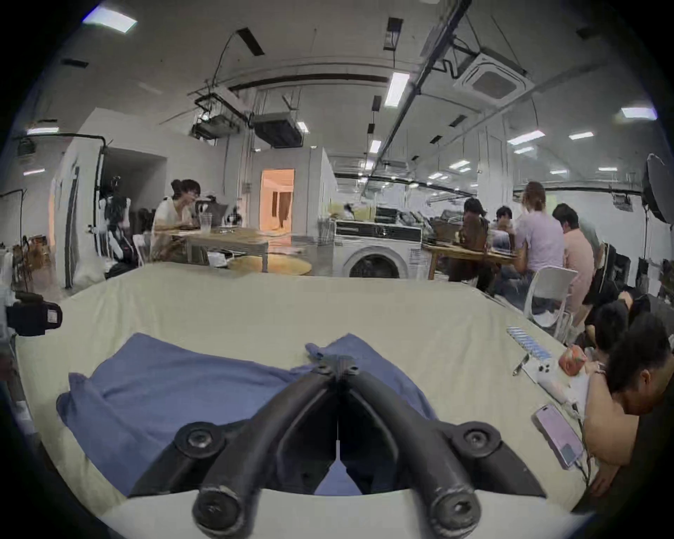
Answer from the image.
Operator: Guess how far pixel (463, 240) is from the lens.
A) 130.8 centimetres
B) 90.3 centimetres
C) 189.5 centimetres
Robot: A) 130.8 centimetres
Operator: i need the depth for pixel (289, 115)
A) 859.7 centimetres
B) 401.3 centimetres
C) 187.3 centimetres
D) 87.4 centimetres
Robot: B) 401.3 centimetres
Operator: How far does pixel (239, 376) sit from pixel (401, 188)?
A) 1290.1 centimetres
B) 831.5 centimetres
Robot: B) 831.5 centimetres
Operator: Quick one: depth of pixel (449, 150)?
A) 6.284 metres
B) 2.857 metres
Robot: A) 6.284 metres
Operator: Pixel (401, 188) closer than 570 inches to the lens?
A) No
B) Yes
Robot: B) Yes
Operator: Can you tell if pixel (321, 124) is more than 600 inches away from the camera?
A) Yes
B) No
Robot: B) No
